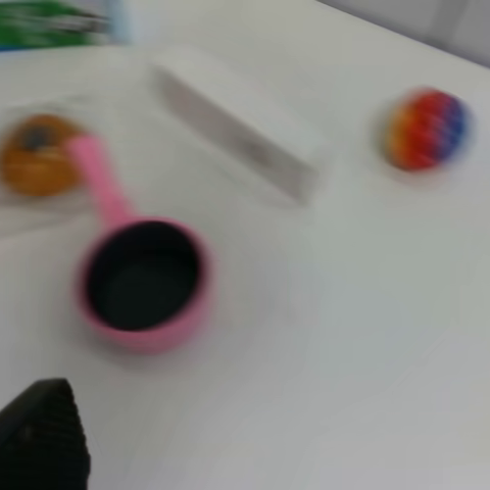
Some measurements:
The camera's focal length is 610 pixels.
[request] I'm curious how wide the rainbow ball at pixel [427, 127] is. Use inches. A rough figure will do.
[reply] Looks like 2 inches.
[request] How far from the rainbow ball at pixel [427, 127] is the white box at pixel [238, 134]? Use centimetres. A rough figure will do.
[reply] ~14 centimetres
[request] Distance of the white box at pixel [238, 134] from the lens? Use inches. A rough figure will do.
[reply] Around 18 inches.
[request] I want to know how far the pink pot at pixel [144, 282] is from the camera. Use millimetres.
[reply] It's roughly 431 millimetres from the lens.
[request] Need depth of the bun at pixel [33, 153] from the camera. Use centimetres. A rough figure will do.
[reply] It's about 44 centimetres away.
